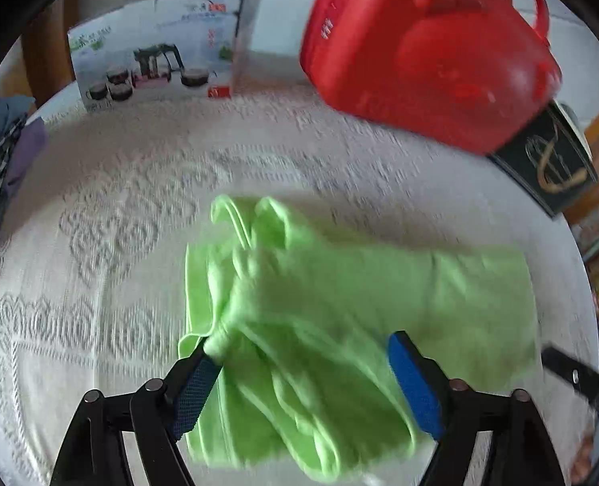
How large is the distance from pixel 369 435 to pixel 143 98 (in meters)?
0.343

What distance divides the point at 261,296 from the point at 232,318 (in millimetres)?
17

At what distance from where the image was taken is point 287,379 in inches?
4.05

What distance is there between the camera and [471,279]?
160 millimetres

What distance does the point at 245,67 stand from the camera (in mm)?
235

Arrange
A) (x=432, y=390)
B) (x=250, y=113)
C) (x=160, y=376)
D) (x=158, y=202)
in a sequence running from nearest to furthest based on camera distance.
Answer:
(x=432, y=390) < (x=160, y=376) < (x=158, y=202) < (x=250, y=113)

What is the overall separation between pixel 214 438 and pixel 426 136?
33.1 centimetres

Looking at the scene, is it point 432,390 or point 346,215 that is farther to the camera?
point 346,215

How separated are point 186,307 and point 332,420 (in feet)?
0.314

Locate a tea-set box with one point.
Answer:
(158, 63)

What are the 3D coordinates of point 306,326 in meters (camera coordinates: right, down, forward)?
(0.003, 0.040, 0.113)

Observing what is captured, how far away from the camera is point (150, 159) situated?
0.521 ft

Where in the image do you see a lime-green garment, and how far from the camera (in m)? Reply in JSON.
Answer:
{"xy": [342, 299], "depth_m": 0.129}

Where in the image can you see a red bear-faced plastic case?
(433,63)

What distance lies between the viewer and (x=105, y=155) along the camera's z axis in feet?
0.507

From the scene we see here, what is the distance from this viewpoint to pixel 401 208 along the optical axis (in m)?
0.179

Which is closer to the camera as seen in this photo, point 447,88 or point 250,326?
point 250,326

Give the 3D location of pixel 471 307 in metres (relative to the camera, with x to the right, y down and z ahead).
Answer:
(0.131, 0.047, 0.150)

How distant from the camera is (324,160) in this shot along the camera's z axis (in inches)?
7.28

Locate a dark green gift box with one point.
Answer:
(549, 160)

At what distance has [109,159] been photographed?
0.153 m

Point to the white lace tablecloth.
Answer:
(113, 236)
